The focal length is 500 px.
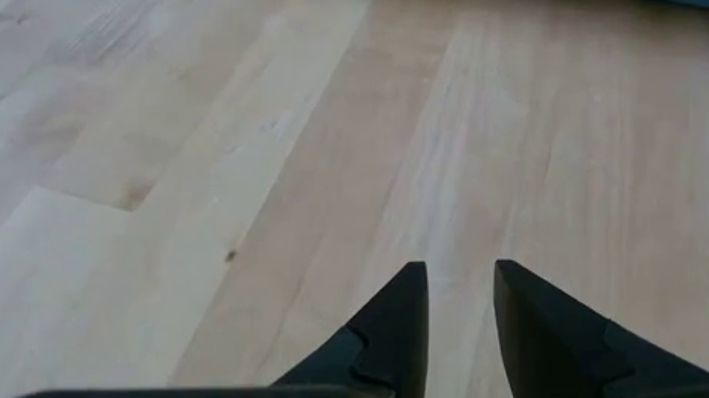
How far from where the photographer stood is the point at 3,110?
0.804 ft

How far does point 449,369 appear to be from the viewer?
163 mm

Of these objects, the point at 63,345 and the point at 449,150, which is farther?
the point at 449,150

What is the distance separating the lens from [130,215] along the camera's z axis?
208mm

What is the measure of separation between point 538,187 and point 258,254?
4.51 inches

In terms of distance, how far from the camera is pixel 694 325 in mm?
161

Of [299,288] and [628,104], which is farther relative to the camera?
[628,104]

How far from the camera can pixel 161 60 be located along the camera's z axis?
0.838 feet

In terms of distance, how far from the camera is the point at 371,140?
0.22m

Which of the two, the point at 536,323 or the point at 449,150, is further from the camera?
the point at 449,150

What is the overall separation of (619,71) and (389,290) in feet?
0.66

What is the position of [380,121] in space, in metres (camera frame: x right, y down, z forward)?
(0.012, -0.035, 0.222)

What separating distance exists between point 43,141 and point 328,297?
15.0 centimetres

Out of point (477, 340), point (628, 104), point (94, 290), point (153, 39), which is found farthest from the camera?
point (153, 39)

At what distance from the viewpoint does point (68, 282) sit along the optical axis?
0.638 feet

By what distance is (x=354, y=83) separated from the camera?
237 mm

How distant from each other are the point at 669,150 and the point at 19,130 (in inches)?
11.35

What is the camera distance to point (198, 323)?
0.18m

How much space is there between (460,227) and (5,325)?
0.545 feet

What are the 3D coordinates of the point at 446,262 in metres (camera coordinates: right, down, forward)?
(0.035, 0.024, 0.184)

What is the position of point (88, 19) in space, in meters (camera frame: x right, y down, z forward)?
(-0.141, -0.096, 0.278)

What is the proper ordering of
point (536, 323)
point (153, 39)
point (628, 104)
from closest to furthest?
point (536, 323) < point (628, 104) < point (153, 39)

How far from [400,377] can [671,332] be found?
5.74 inches
